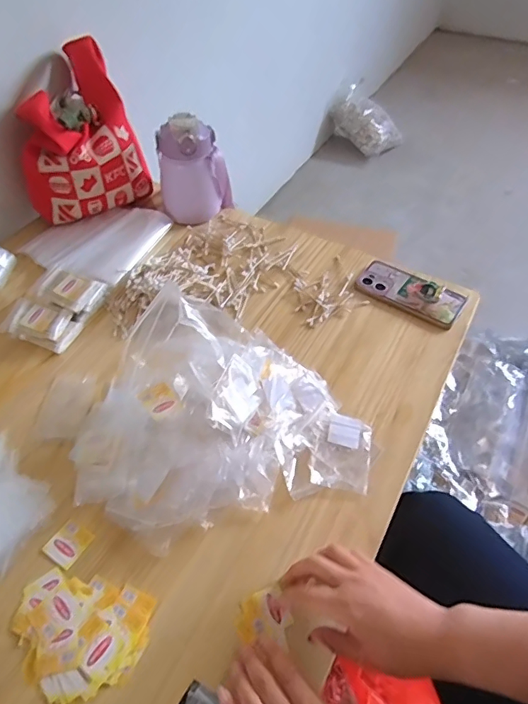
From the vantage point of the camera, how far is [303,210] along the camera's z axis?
236.7 cm

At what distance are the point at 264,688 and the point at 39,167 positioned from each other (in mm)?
792

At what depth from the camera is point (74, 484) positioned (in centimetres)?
57.1

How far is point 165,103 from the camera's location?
1.808 metres

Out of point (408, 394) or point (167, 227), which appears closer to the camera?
point (408, 394)

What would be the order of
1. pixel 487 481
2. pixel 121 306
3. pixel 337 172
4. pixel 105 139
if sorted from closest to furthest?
pixel 121 306, pixel 105 139, pixel 487 481, pixel 337 172

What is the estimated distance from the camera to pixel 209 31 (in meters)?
1.628

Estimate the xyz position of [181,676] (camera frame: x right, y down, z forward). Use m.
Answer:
(-0.082, 0.319, 0.488)

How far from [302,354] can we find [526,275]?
4.061 ft

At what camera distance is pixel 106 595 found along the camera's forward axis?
1.633 feet

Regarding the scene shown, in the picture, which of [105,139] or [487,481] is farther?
[487,481]

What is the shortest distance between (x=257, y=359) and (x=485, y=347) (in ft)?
2.637

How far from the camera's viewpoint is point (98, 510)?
55.6cm

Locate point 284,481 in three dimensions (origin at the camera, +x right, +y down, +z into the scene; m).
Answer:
(0.023, 0.150, 0.573)

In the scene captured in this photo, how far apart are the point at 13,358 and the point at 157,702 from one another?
463 millimetres

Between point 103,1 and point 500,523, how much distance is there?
188.2 centimetres

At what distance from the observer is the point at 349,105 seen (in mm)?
2082

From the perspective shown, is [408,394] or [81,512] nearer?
[81,512]

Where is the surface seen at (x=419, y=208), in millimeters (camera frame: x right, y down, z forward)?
(560, -519, 1780)

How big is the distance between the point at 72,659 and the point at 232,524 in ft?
0.639

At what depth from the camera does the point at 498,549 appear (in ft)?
1.813

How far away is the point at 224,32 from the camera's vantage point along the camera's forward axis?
64.07 inches

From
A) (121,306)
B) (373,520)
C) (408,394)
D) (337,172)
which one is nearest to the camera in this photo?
(373,520)
